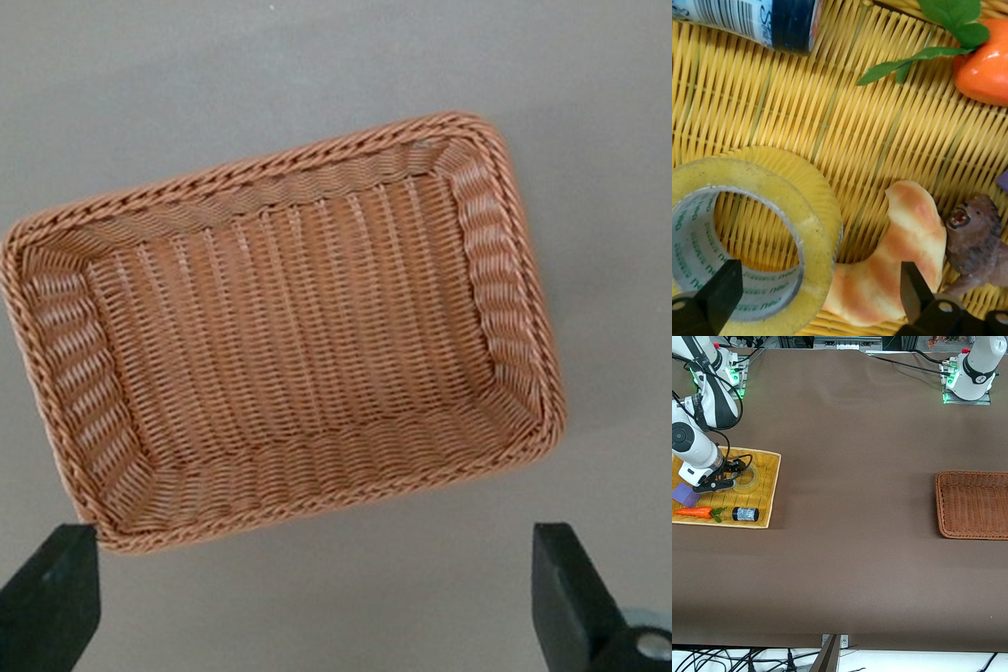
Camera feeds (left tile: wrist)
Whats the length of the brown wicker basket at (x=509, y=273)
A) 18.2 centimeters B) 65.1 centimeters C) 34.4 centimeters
C)
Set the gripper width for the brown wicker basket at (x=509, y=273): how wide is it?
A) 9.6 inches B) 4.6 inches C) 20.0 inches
A)
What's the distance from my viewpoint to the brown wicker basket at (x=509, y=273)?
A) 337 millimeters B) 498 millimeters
B)
